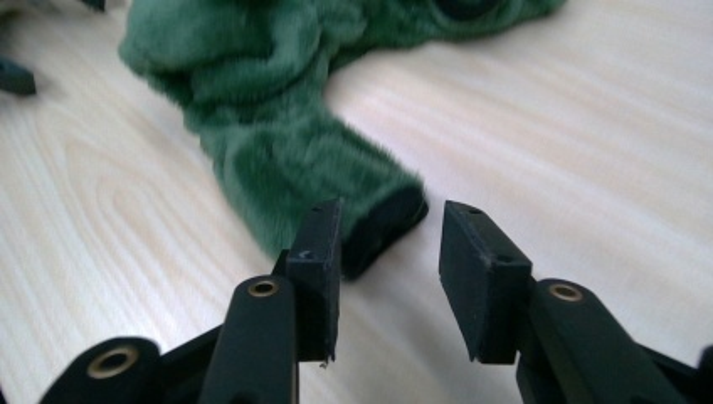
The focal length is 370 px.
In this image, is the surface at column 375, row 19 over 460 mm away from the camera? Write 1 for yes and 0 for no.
0
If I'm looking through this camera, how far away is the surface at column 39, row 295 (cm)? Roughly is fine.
Around 15 cm
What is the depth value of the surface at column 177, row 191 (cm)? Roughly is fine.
Around 17 cm
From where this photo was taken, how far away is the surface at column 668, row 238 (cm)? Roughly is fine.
Around 13 cm
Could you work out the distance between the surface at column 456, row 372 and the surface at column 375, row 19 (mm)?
Around 168 mm
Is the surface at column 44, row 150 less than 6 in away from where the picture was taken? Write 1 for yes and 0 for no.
0
